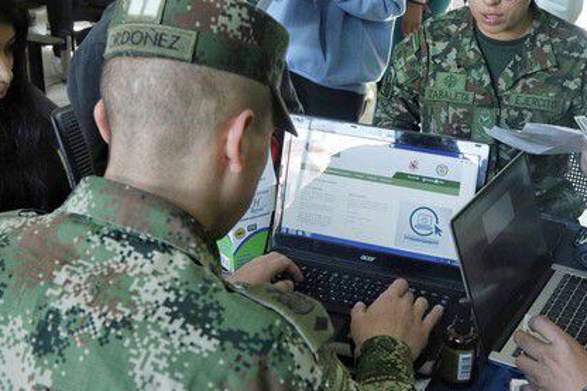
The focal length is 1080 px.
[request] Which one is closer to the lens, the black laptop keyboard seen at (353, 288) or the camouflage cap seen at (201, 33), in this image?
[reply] camouflage cap
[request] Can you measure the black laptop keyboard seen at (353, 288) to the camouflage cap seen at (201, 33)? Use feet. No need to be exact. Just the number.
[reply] 2
